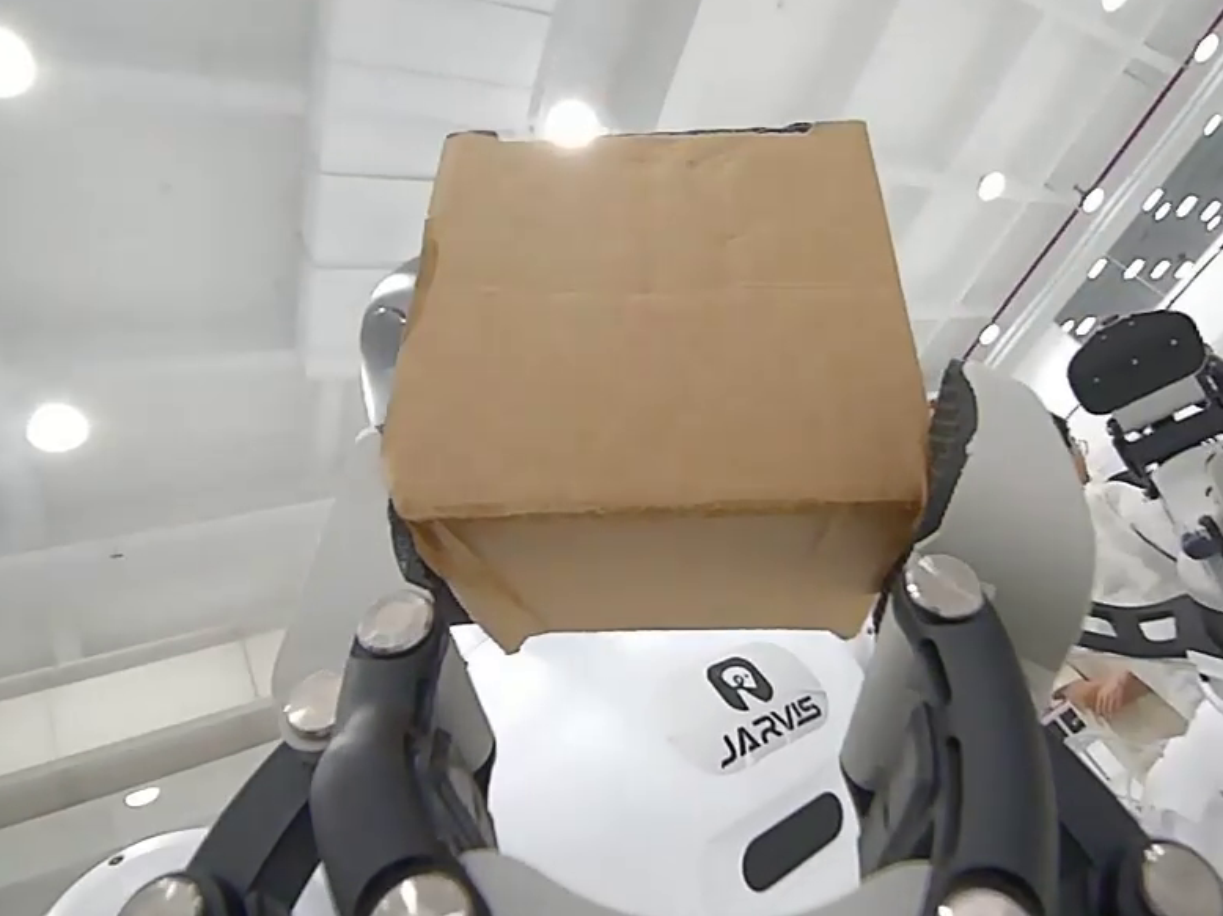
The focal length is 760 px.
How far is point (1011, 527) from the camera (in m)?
0.09
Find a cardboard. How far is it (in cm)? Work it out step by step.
Position in the image: (657, 404)
Edges: (392, 394), (919, 379)
Size in pixels = sqrt((919 - 392)**2 + (394 - 379)**2) = 527 px
Real size ~ 7.3 cm
Depth = focal length * real size / size in pixels = 760 * 7.3 / 527 = 10.5 cm
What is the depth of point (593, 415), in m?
0.10
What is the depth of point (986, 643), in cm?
8.1
